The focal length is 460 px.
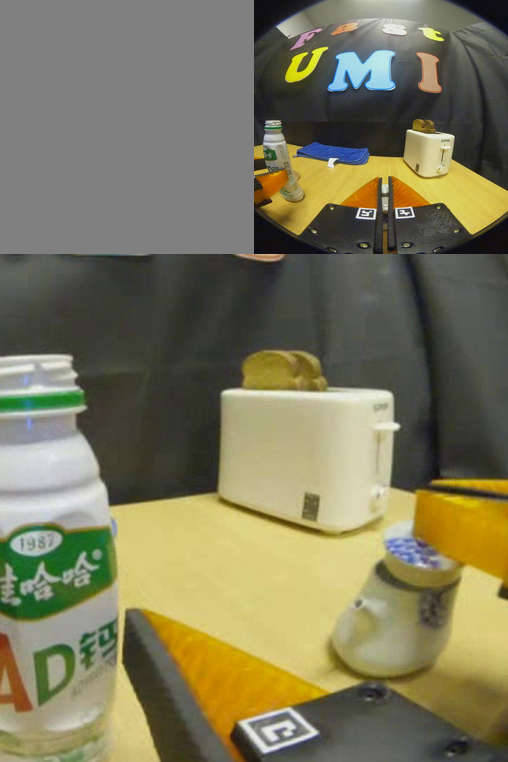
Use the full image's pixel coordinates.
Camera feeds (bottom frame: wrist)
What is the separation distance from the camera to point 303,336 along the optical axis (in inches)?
29.46

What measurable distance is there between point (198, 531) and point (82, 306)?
34.7 centimetres

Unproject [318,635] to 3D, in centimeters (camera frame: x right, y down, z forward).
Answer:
(5.7, 10.3, 32.5)

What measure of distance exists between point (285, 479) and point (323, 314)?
1.403ft

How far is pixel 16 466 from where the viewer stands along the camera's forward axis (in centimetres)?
10.2

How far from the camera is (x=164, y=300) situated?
55.3 centimetres

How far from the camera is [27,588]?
107 mm

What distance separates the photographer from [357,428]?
484 millimetres

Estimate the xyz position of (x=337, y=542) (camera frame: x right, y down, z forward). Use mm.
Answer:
(98, 44, 504)

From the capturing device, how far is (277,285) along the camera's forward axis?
69.1 centimetres

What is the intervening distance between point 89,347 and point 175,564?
1.062 ft

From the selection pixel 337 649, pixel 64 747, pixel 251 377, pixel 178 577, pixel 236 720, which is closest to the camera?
pixel 236 720

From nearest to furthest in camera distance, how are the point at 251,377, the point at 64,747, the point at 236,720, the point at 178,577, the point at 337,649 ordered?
the point at 236,720, the point at 64,747, the point at 337,649, the point at 178,577, the point at 251,377

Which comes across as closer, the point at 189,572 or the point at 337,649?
the point at 337,649

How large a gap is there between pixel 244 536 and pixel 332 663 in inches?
9.92

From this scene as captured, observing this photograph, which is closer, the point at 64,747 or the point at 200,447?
the point at 64,747

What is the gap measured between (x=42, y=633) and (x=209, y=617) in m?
0.233

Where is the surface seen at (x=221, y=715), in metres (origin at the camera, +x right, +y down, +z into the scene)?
(-0.001, 0.057, 0.103)

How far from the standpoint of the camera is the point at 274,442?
0.544 metres

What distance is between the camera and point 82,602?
0.121 m

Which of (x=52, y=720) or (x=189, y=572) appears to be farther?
(x=189, y=572)

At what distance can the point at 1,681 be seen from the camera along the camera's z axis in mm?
119

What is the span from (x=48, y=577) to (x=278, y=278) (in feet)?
2.433
